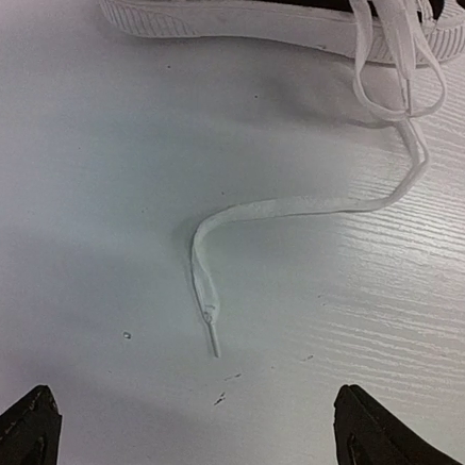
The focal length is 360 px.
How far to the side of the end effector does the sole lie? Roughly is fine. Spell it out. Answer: Left by three centimetres.
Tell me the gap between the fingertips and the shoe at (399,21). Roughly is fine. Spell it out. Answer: Twenty centimetres.
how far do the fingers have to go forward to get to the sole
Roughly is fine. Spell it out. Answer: Fifteen centimetres.
